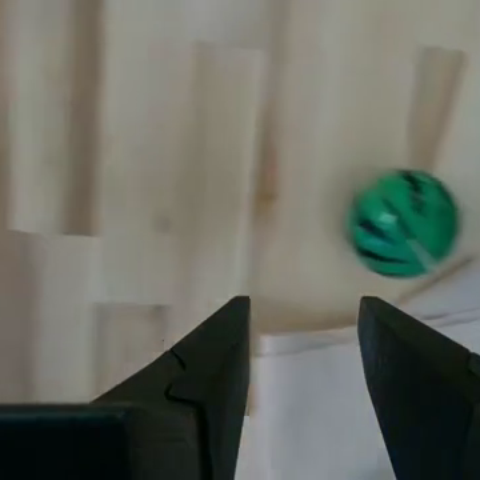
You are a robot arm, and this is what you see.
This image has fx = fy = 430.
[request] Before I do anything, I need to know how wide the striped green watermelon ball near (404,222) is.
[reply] Looks like 58 millimetres.
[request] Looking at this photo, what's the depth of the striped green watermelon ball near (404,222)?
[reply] The striped green watermelon ball near (404,222) sits about 219 millimetres away.
